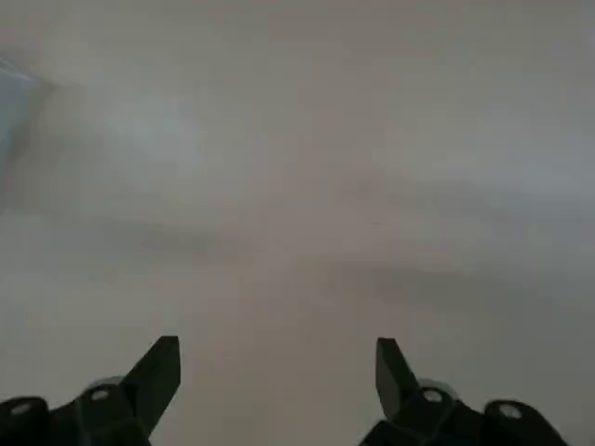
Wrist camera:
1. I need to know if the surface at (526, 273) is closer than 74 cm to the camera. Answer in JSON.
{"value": true}
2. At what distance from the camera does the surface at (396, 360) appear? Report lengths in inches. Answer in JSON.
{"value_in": 4.7}
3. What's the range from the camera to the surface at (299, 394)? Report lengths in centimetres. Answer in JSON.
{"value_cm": 39.0}
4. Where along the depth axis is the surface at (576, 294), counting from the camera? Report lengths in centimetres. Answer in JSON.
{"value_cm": 35.9}
